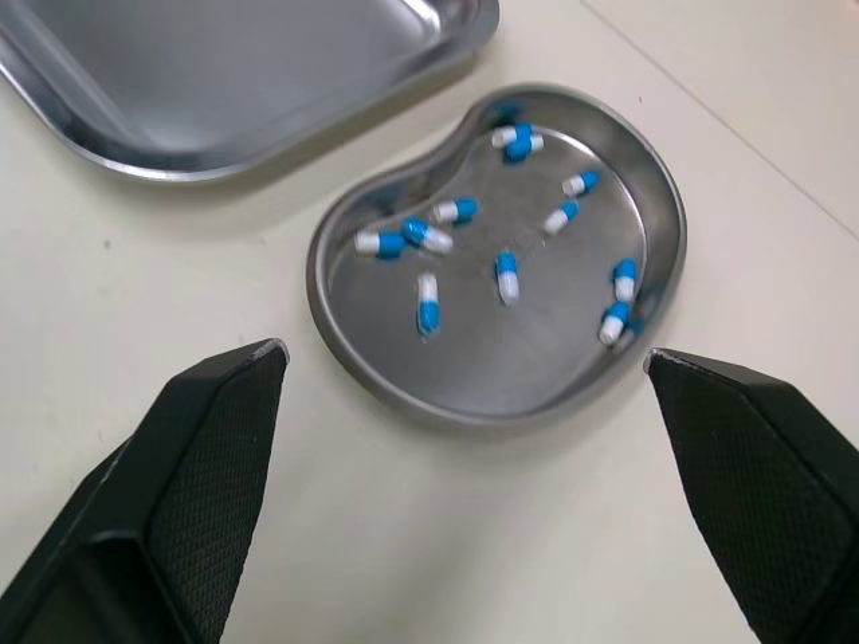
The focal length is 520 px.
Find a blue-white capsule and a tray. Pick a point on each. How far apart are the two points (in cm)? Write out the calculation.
Blue-white capsule: pixel (505, 264), depth ≈ 22.0 cm
Tray: pixel (524, 362), depth ≈ 20.7 cm
Offset across the image ≈ 4.1 cm
Depth offset = 22.0 - 20.7 = 1.3 cm
Straight-line distance = √(offset across the image² + depth offset²) = √(4.1² + 1.3²) = 4.3 cm
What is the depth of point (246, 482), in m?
0.08
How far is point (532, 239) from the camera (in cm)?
23.2
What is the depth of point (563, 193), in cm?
24.4
